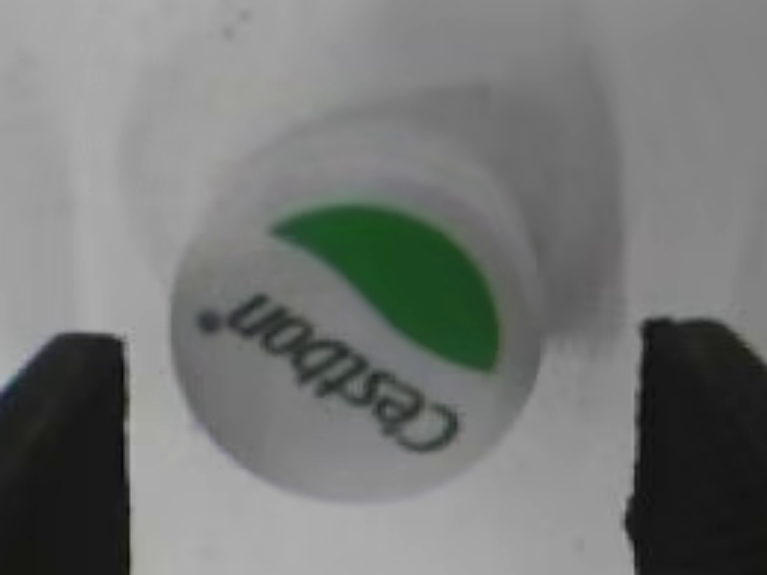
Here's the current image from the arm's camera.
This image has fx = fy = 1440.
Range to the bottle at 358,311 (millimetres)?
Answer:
Maybe 113 millimetres.
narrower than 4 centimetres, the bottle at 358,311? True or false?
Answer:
True
